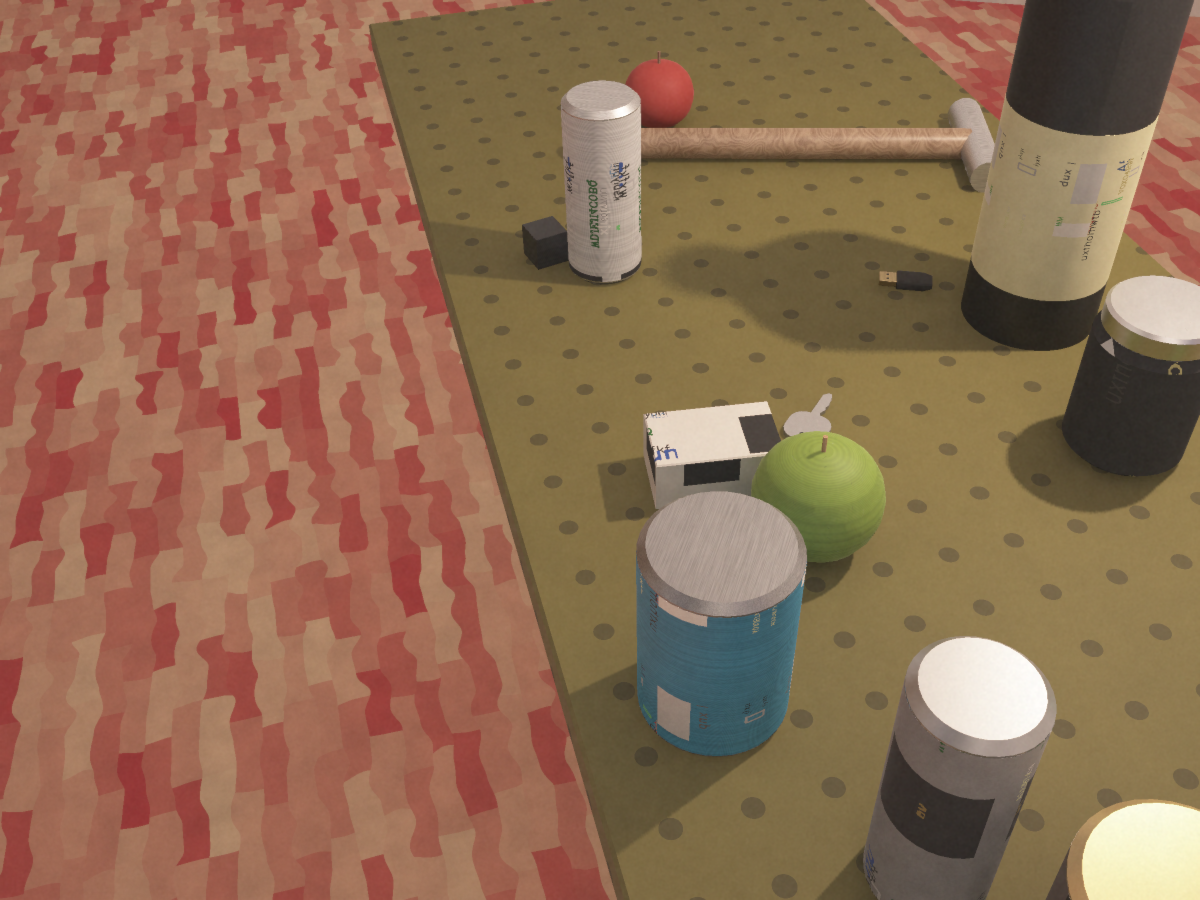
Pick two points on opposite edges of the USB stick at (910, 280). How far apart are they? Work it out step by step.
Real size ≈ 3.7 cm
Opposite edges: (879, 278), (932, 282)
Size in pixels = √((932 − 879)² + (282 − 278)²) = 53 px
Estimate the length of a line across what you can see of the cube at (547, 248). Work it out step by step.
Real size ≈ 3.4 cm
Opposite edges: (539, 220), (552, 265)
Size in pixels = √((552 − 539)² + (265 − 220)²) = 47 px
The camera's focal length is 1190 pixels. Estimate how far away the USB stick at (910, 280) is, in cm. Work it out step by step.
Distance = focal length × real size / size in pixels = 1190 × 3.7 / 53 = 83.1 cm
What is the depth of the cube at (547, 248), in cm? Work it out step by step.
Distance = focal length × real size / size in pixels = 1190 × 3.4 / 47 = 86.1 cm
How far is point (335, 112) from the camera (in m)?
2.89
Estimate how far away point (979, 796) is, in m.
0.43
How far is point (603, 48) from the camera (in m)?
1.16
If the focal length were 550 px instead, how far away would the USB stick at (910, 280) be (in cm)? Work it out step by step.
Distance = focal length × real size / size in pixels = 550 × 3.7 / 53 = 38.4 cm
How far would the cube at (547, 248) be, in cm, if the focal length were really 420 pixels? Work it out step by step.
Distance = focal length × real size / size in pixels = 420 × 3.4 / 47 = 30.4 cm
